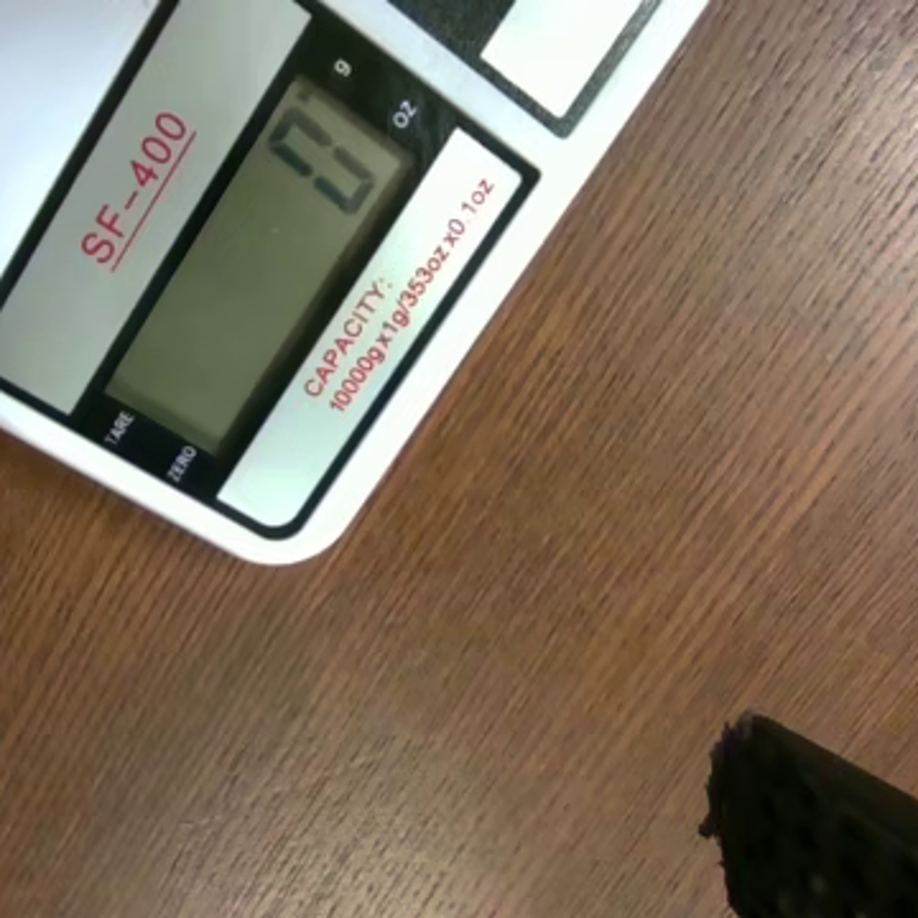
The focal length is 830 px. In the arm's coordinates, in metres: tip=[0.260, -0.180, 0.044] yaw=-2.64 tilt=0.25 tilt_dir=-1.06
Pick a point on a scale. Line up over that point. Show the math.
Scale: pixel (167, 218)
Where the gripper would land: (337, 587)
Error right in the picture ~ -0.024 m
Error up in the picture ~ 0.062 m
Picture right, in the arm's axes = (cos(yaw), sin(yaw)) = (cos(-2.64), sin(-2.64)) = (-0.877, -0.481)
Picture up, in the arm's axes = (-sin(yaw), cos(yaw)) = (0.481, -0.877)
Move = error right * picture right + error up * picture up = -0.024 * (-0.877, -0.481) + 0.062 * (0.481, -0.877) = (0.051, -0.043) m
Target = tip + move = (0.260, -0.180) + (0.051, -0.043) = (0.311, -0.223) m
Length of the move = sqrt(0.051**2 + (-0.043)**2) = 0.067 m
Lined up before the move (within 0.02 m)? 0.067 >= 0.02, so no
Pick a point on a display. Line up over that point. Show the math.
Display: pixel (314, 189)
Where the gripper would land: (337, 587)
Error right in the picture ~ -0.004 m
Error up in the picture ~ 0.066 m
Picture right, in the arm's axes = (cos(yaw), sin(yaw)) = (cos(-2.64), sin(-2.64)) = (-0.877, -0.481)
Picture up, in the arm's axes = (-sin(yaw), cos(yaw)) = (0.481, -0.877)
Move = error right * picture right + error up * picture up = -0.004 * (-0.877, -0.481) + 0.066 * (0.481, -0.877) = (0.035, -0.056) m
Target = tip + move = (0.260, -0.180) + (0.035, -0.056) = (0.295, -0.236) m
Length of the move = sqrt(0.035**2 + (-0.056)**2) = 0.066 m
Lined up before the move (within 0.02 m)? 0.066 >= 0.02, so no
